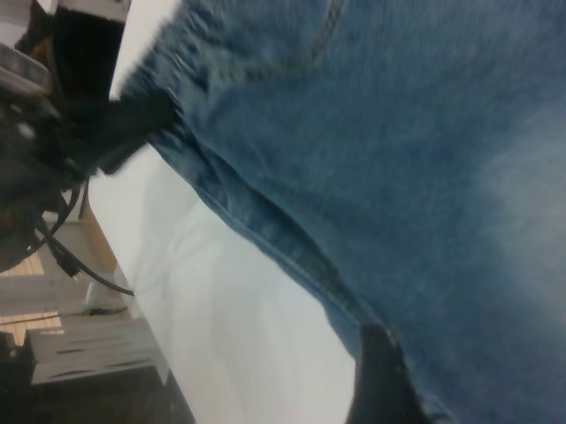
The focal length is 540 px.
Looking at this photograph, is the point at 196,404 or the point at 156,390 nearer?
the point at 196,404

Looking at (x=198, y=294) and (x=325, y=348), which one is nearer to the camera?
(x=325, y=348)

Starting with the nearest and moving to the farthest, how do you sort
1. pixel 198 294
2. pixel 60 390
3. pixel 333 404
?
pixel 333 404 → pixel 198 294 → pixel 60 390

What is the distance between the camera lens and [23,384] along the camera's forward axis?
116.5 centimetres

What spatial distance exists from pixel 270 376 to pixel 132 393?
1.023 meters

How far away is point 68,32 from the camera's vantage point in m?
1.720

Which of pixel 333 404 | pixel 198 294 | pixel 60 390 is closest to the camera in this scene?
pixel 333 404

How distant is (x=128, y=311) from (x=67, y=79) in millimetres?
817

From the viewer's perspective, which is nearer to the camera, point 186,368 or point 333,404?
point 333,404

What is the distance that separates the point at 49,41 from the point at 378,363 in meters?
1.958

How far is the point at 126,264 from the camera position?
0.627 meters

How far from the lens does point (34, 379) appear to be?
3.870 feet

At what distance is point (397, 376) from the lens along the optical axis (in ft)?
0.325

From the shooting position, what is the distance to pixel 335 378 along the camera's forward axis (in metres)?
0.351

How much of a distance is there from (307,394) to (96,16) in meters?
1.365

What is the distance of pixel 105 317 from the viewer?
56.09 inches

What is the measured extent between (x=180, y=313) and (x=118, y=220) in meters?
0.182

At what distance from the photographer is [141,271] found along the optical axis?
0.592m

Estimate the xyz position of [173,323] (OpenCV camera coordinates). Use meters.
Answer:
(-0.103, 0.105, 0.531)

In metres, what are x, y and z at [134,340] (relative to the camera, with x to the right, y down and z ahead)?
(-0.355, 0.304, 1.337)

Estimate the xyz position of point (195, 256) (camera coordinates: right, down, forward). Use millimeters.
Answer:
(-77, 36, 497)

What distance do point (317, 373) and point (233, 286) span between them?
0.376 feet

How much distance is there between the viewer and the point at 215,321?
47.0cm
